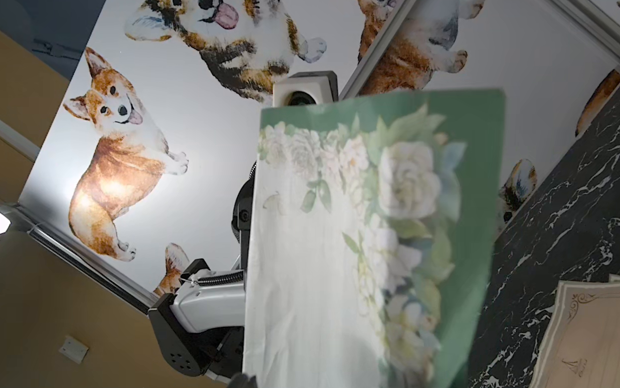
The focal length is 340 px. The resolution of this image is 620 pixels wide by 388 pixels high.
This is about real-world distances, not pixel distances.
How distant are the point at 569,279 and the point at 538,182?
1.021 feet

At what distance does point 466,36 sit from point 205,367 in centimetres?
70.2

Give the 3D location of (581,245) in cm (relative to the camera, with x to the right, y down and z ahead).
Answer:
(38.9, 6.8, 44.1)

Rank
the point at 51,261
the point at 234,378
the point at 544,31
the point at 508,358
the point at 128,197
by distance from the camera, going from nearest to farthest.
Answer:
the point at 234,378, the point at 508,358, the point at 544,31, the point at 128,197, the point at 51,261

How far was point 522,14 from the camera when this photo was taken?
61.9 cm

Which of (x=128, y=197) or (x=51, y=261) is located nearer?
(x=128, y=197)

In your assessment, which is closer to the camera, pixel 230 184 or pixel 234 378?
pixel 234 378

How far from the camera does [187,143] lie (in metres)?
0.80

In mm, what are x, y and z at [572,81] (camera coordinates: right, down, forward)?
(531, -211, 624)

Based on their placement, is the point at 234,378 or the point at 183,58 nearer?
the point at 234,378

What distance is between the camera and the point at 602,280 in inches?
15.04

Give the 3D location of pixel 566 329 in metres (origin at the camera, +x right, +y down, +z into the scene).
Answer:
(0.306, 0.150, 0.369)

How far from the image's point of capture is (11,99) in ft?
3.53

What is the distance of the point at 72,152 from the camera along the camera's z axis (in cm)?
84.6

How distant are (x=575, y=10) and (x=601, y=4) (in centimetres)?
4.0

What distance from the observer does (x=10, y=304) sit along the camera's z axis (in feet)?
3.50

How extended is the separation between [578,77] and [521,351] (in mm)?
521

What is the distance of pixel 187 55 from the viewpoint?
0.75 meters

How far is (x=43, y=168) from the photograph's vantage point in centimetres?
86.7

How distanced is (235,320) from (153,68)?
1.964ft

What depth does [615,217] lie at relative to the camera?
41.4 centimetres

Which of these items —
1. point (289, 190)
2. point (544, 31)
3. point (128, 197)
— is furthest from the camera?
point (128, 197)

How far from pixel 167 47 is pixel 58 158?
0.37 metres
